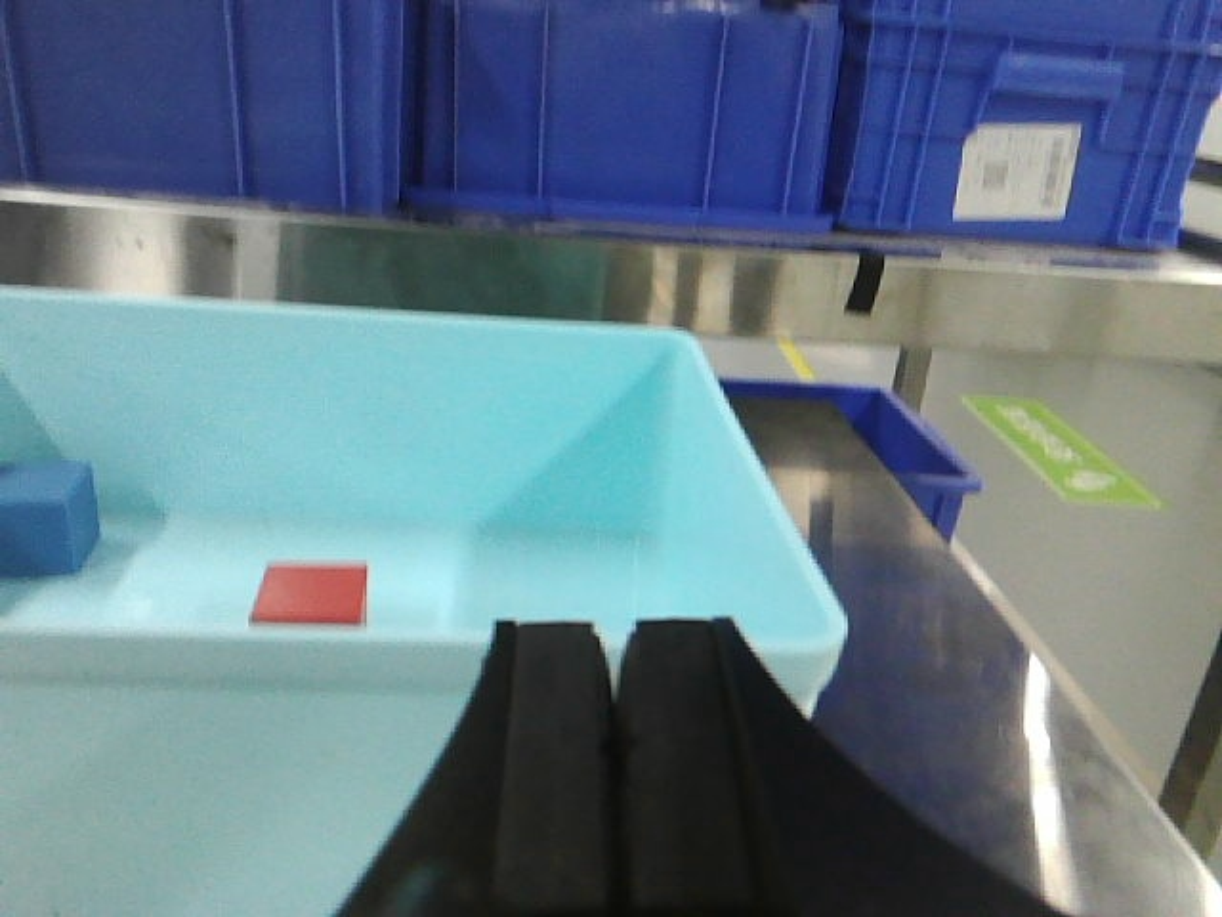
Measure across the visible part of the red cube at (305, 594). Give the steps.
True span: about 3.6 cm
Opposite edges: (258, 594), (367, 594)
Span in the image = 367 - 258 = 109 px
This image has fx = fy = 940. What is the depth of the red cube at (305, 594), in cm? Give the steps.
Distance = focal length * true span / span in the image = 940 * 3.6 / 109 = 31.0 cm
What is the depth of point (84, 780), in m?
0.219
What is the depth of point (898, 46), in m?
0.779
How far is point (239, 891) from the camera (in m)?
0.232
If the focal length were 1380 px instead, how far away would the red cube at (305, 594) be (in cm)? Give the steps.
Distance = focal length * true span / span in the image = 1380 * 3.6 / 109 = 45.6 cm
